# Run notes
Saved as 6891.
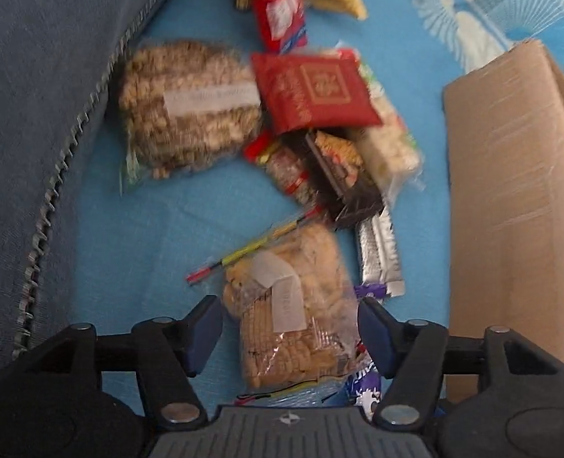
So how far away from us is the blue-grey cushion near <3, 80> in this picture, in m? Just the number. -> 0.06
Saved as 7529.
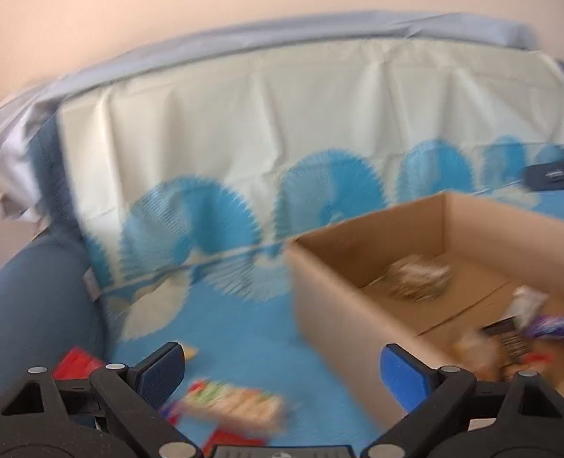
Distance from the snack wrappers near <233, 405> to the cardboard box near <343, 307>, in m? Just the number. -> 0.15
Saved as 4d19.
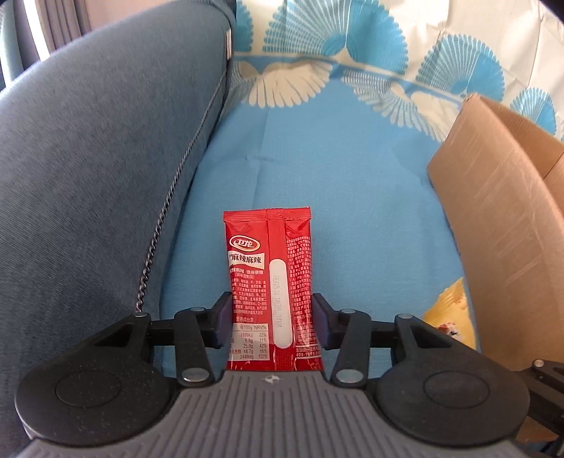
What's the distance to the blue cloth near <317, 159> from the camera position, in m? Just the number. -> 0.29
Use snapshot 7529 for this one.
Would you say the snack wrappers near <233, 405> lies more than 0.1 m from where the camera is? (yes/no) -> Yes.
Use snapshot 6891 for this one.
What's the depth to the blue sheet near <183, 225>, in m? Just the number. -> 0.19
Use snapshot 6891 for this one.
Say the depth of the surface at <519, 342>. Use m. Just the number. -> 0.08
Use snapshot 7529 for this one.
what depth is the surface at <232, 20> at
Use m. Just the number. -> 0.77
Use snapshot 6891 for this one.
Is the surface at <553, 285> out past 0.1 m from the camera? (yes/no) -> Yes.
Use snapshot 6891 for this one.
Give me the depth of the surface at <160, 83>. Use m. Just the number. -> 0.18
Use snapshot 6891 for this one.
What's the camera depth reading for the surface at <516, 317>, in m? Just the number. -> 0.23
